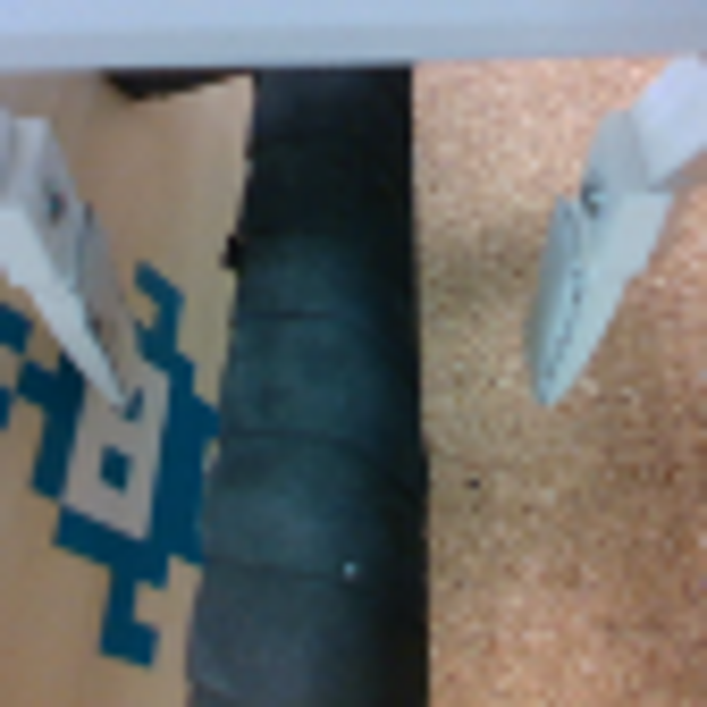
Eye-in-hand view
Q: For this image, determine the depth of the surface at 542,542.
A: 25 cm
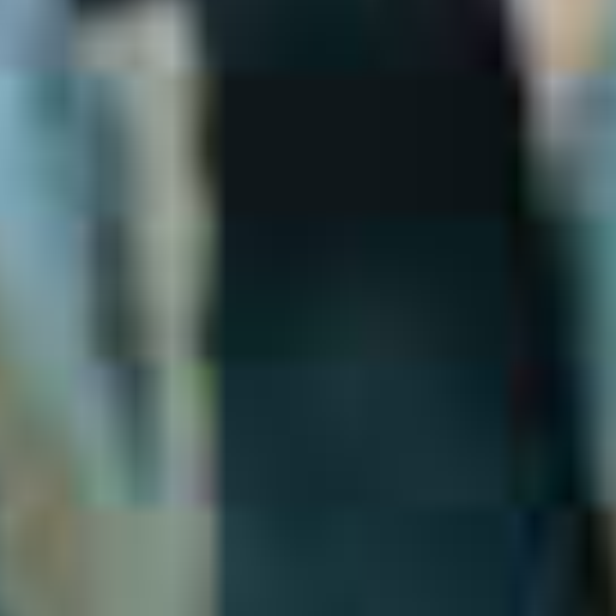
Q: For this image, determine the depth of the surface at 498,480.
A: 13 cm
